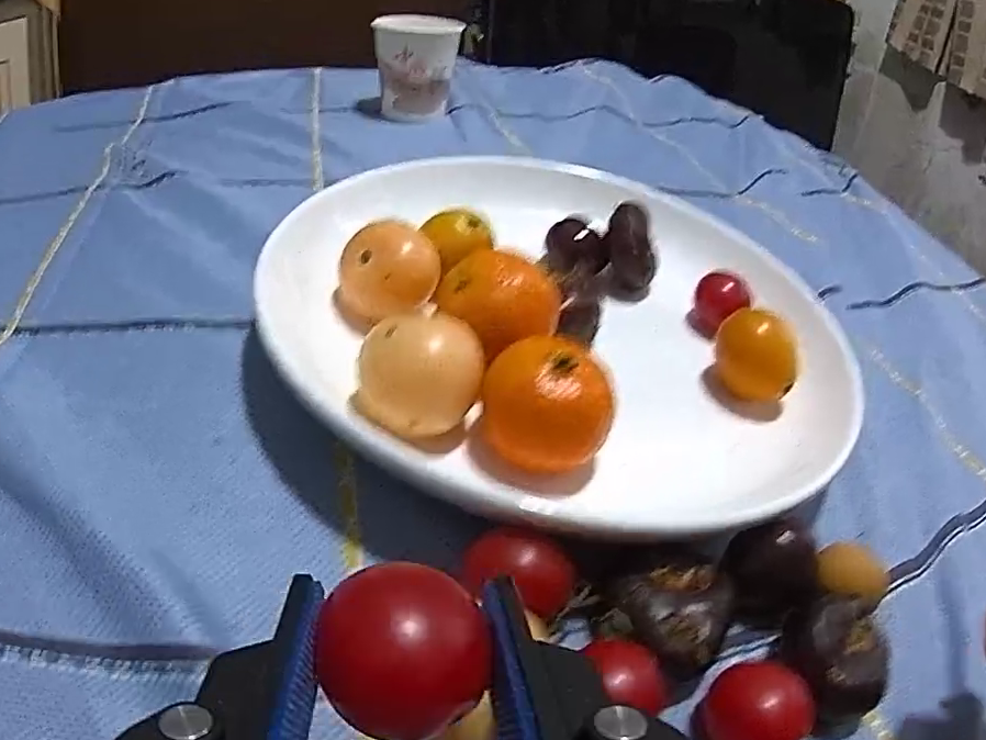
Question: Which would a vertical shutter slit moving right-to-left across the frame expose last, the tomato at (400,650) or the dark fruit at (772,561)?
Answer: the tomato

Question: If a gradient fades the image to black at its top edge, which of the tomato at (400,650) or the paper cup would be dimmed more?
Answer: the paper cup

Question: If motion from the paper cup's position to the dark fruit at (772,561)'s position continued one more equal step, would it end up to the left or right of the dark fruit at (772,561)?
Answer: right

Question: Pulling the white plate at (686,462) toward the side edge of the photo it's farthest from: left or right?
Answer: left

